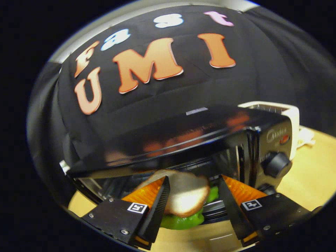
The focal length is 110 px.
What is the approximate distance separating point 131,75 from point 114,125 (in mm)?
309

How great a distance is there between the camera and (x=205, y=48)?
1.464ft

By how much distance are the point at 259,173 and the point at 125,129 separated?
1.975ft

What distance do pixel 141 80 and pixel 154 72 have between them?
0.081 m

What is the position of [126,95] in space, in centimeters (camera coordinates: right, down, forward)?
(-22.0, -17.6, 54.5)

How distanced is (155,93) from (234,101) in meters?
0.387

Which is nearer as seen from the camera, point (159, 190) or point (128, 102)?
point (159, 190)

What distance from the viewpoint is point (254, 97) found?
1.543 ft

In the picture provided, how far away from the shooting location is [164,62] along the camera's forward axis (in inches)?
19.13

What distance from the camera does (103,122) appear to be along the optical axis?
0.595 meters

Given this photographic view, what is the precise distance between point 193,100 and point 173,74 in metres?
0.178

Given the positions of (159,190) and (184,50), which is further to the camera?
(184,50)

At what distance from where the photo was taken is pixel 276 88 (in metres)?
0.411

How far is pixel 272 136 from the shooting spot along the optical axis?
64 millimetres

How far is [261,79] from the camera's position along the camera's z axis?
0.437 metres

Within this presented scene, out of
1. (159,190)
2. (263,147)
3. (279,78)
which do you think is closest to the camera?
(263,147)

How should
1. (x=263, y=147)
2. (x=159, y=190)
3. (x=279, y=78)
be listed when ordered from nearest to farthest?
(x=263, y=147) < (x=159, y=190) < (x=279, y=78)

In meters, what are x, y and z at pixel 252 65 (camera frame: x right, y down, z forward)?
(0.451, -0.412, 0.428)

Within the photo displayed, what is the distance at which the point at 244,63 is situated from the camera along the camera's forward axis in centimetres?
43.6

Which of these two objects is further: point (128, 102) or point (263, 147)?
point (128, 102)

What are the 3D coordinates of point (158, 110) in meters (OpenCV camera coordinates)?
(-0.048, -0.087, 0.545)

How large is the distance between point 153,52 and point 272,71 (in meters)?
0.703

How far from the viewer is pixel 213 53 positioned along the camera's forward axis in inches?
17.61
